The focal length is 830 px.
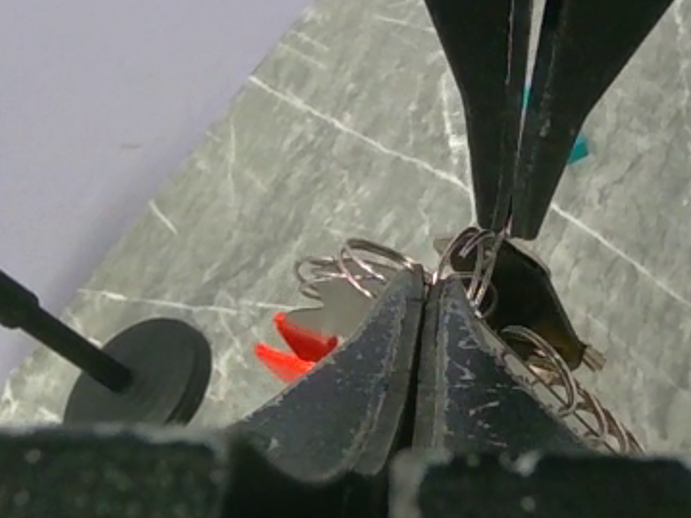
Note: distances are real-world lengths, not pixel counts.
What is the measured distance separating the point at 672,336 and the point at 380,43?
15.73 inches

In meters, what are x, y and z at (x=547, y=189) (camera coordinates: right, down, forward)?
(0.035, -0.012, 0.138)

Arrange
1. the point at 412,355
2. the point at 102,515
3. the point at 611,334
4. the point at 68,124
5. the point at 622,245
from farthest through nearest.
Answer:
the point at 68,124, the point at 622,245, the point at 611,334, the point at 412,355, the point at 102,515

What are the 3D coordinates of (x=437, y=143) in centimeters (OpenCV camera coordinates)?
(6.9, -8.5, 60.3)

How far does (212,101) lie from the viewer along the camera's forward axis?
77.3cm

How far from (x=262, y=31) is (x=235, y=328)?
1.083 ft

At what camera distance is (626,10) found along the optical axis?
0.098m

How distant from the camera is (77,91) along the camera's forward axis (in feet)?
2.255

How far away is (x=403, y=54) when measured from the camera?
690 mm

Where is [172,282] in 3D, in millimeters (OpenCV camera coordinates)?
(-129, 16, 663)

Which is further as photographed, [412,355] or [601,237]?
[601,237]

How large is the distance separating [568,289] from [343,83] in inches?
12.57

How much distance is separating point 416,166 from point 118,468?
572 millimetres

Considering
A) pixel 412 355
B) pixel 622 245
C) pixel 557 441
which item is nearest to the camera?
pixel 557 441

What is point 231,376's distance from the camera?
0.571 m

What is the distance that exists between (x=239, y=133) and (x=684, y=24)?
1.261ft

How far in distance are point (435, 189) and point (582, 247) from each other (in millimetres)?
128

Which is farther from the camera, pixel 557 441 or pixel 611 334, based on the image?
pixel 611 334

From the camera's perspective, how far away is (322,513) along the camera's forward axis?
1.80 inches

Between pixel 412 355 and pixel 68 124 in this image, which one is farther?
pixel 68 124

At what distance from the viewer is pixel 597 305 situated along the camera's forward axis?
45.4 cm

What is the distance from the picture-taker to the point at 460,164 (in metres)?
0.576

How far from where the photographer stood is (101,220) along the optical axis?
72.7cm
